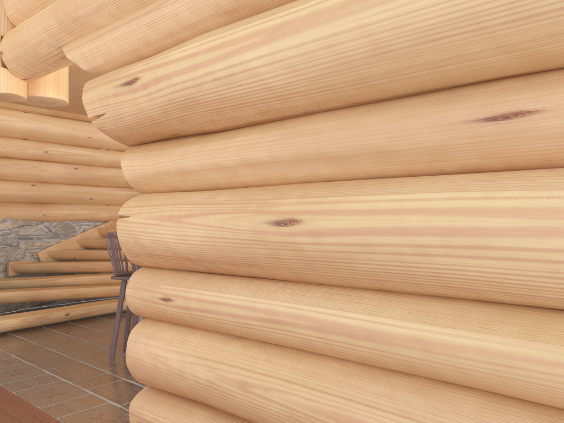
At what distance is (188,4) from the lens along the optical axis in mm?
2624

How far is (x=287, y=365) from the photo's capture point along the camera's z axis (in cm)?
212

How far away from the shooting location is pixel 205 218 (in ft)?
7.96

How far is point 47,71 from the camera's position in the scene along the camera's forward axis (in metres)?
4.27

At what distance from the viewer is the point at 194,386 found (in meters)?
2.46

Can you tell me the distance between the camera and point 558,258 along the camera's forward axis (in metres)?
1.39

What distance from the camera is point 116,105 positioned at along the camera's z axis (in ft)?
9.62

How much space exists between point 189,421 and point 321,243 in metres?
1.31

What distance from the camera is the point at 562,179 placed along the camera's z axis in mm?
1455

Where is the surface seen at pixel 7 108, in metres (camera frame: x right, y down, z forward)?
(-4.34, -1.63, 7.73)

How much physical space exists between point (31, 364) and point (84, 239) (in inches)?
153

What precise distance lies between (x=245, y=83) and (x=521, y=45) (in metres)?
1.16

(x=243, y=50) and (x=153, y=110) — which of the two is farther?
(x=153, y=110)

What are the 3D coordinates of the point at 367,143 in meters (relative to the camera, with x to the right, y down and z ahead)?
(0.34, -0.27, 1.93)

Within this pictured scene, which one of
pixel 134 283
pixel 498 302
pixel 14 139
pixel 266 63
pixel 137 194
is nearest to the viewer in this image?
pixel 498 302

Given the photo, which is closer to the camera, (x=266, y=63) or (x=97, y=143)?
(x=266, y=63)

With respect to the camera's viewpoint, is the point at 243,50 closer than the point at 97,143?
Yes

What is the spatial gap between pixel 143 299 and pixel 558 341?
83.2 inches

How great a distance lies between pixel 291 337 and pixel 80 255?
7.01m

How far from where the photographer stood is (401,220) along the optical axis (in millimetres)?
1710

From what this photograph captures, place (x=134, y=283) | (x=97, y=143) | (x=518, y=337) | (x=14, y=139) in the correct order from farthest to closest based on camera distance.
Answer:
(x=97, y=143)
(x=14, y=139)
(x=134, y=283)
(x=518, y=337)

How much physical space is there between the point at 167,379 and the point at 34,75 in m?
3.16

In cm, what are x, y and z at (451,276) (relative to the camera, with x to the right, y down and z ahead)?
(56, 22, 163)
